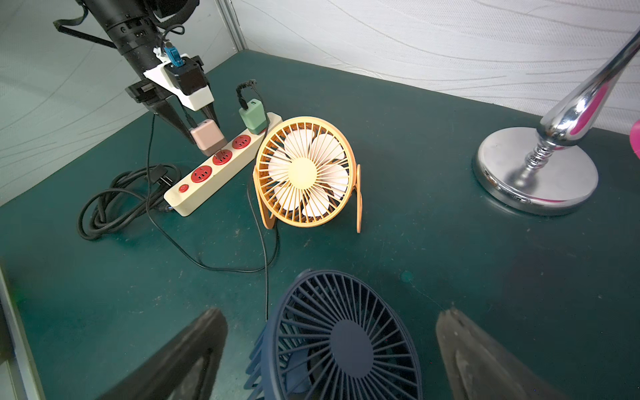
Work out how much the end effector should move sideways and vertically to point at the dark blue round fan near 334,347. (Unit: centimetres)
=> right by 0.6 cm; down by 8.1 cm
Is it a move to the right to line the TCP up with the cream power strip near 201,184? Write 1 for yes and 0 for no.
=> 0
